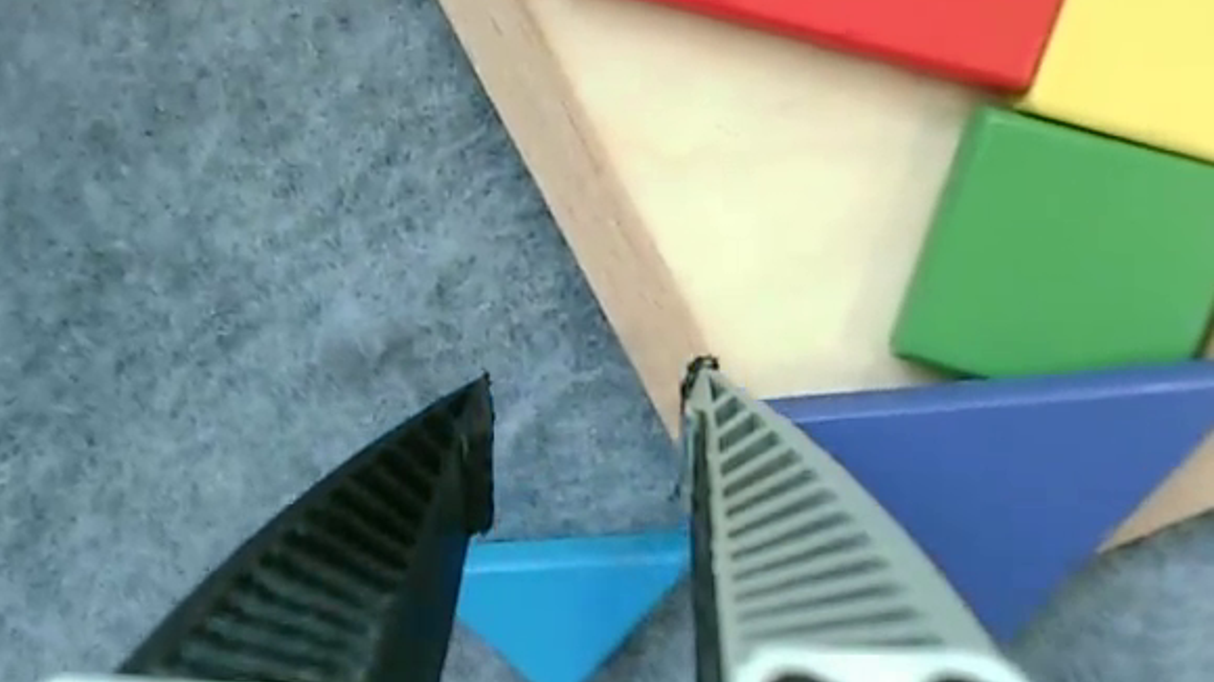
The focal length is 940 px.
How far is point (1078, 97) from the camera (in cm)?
12.2
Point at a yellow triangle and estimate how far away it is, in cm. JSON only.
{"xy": [1141, 1], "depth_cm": 11.9}
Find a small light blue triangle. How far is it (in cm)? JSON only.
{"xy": [566, 603], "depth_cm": 14.6}
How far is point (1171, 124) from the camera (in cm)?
12.0
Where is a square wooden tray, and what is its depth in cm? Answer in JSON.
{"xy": [541, 116], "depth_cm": 13.8}
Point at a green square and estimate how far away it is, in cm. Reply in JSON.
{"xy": [1068, 239], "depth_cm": 12.4}
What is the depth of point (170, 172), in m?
0.16
